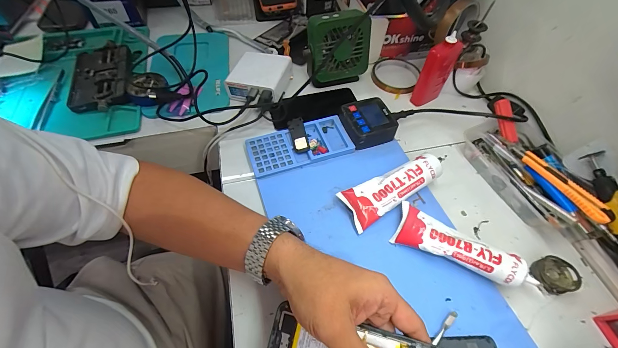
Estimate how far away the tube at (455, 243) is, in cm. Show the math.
Endpoints: (396, 229), (540, 284)
Physical size ≈ 17.9 cm
Size in pixels = √((540 - 396)² + (284 - 229)²) = 154 px
Focal length ≈ 280 px
Distance = focal length × physical size / size in pixels = 280 × 17.9 / 154 = 32.5 cm
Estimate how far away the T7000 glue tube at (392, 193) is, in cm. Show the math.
Endpoints: (349, 209), (445, 155)
Physical size ≈ 14.5 cm
Size in pixels = √((445 - 349)² + (209 - 155)²) = 110 px
Distance = focal length × physical size / size in pixels = 280 × 14.5 / 110 = 36.9 cm
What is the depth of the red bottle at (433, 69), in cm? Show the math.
Endpoints: (455, 31), (417, 106)
Physical size ≈ 13.6 cm
Size in pixels = √((455 - 417)² + (106 - 31)²) = 84 px
Distance = focal length × physical size / size in pixels = 280 × 13.6 / 84 = 45.3 cm
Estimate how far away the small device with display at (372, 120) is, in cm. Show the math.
Endpoints: (348, 134), (396, 120)
Physical size ≈ 7.8 cm
Size in pixels = √((396 - 348)² + (134 - 120)²) = 50 px
Distance = focal length × physical size / size in pixels = 280 × 7.8 / 50 = 43.7 cm
